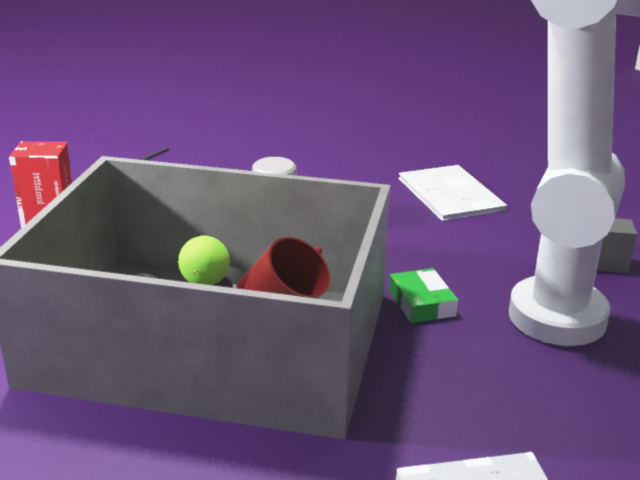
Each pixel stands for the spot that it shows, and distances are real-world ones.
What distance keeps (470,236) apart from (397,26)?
4.217ft

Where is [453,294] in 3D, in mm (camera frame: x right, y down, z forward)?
(179, 73, 1141)

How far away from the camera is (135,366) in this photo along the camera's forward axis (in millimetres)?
940

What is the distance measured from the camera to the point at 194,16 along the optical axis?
99.95 inches

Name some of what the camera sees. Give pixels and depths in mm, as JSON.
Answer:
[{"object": "book", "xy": [452, 192], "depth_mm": 1461}]

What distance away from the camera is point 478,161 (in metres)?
1.608

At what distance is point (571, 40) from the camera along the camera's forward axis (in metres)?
0.939

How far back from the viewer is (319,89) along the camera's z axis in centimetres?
196.4

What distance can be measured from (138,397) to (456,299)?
1.421ft

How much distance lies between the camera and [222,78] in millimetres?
2024

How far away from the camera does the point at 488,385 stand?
1014mm

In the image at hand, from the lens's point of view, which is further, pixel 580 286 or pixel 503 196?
pixel 503 196

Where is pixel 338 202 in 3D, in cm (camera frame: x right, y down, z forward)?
(2.4, -4.9, 112.0)

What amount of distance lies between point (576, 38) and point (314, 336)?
43.5cm

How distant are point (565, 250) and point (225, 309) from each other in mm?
440

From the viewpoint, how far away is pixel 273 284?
3.251 ft

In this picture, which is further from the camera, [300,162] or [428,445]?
[300,162]

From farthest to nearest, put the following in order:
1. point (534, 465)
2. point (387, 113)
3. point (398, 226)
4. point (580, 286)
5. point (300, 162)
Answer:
point (387, 113) → point (300, 162) → point (398, 226) → point (580, 286) → point (534, 465)
